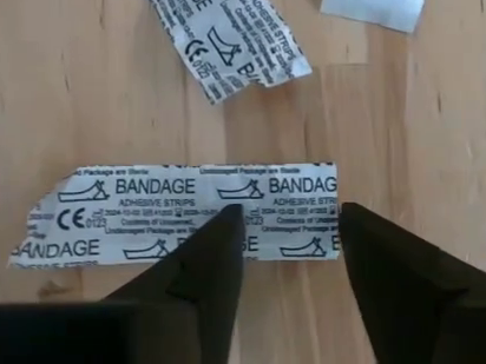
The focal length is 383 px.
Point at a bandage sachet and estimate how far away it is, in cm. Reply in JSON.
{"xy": [177, 226], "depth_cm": 9.7}
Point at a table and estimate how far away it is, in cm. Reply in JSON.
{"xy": [466, 152], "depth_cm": 10.1}
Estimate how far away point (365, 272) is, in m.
0.087
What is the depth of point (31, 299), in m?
0.096
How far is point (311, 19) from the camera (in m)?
0.100
